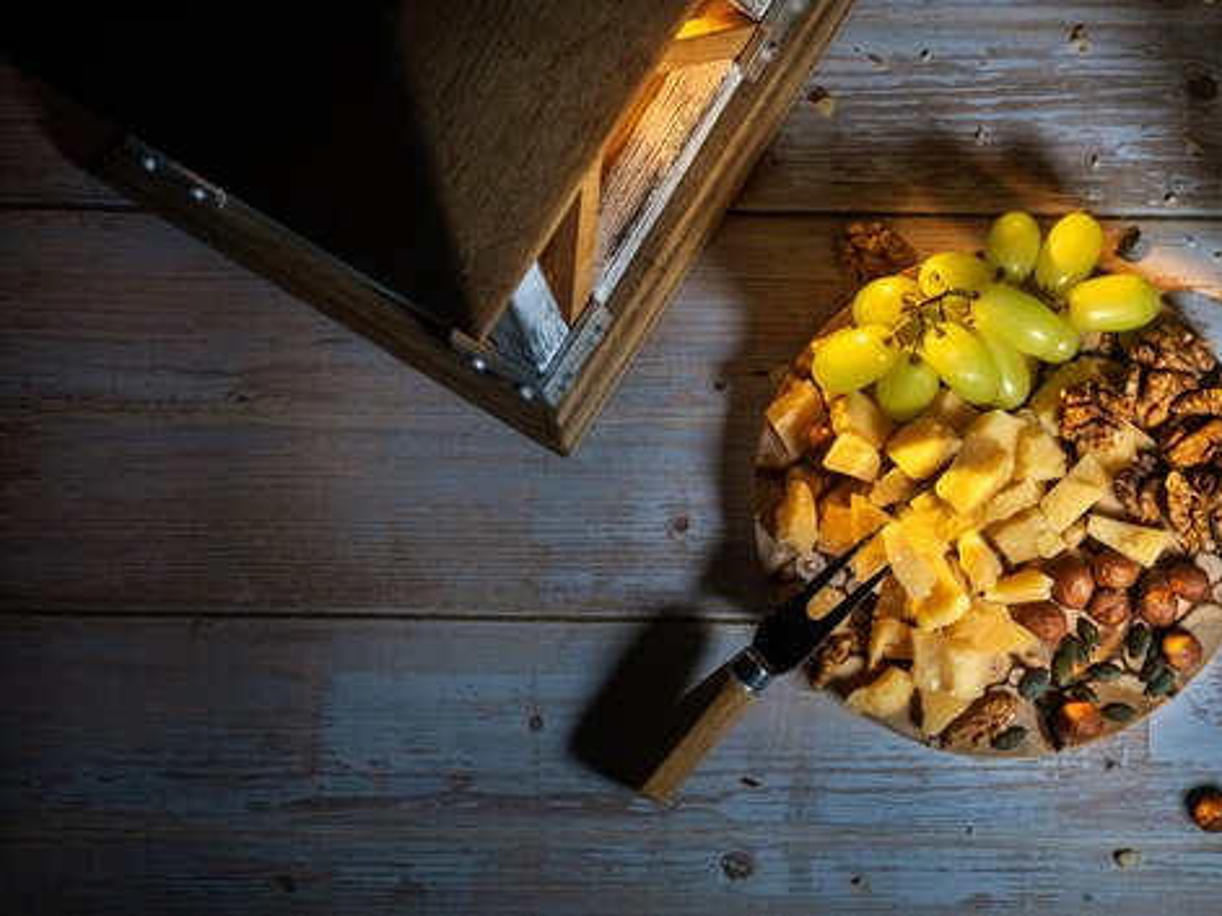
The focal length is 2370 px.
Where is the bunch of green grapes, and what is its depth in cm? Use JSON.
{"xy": [982, 317], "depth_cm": 75.0}
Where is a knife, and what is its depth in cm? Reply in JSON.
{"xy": [753, 673], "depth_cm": 76.2}
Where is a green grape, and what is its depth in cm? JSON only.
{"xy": [1023, 323], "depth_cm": 74.7}
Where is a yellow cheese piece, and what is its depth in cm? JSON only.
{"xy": [982, 463], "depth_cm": 74.9}
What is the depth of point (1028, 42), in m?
0.815
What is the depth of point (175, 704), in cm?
81.0
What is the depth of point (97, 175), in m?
0.814
